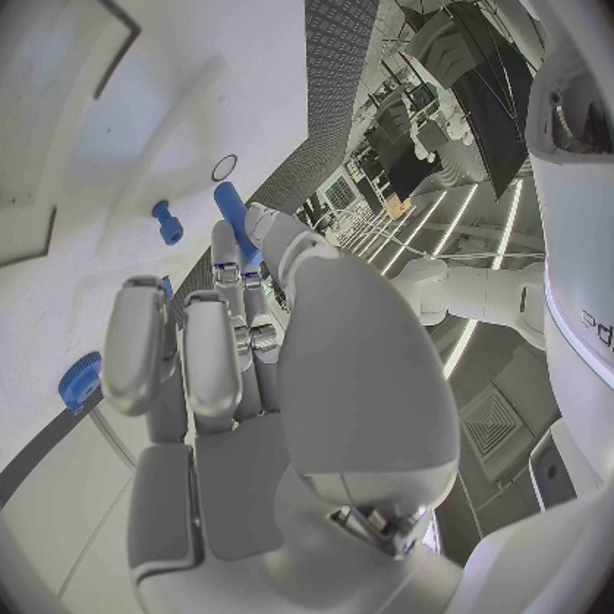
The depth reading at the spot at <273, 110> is 0.11 meters.
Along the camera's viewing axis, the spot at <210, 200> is 0.14 meters out.
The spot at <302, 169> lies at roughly 0.29 meters from the camera.
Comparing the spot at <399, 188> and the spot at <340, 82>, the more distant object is the spot at <399, 188>.
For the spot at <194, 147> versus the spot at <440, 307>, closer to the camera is the spot at <194, 147>.
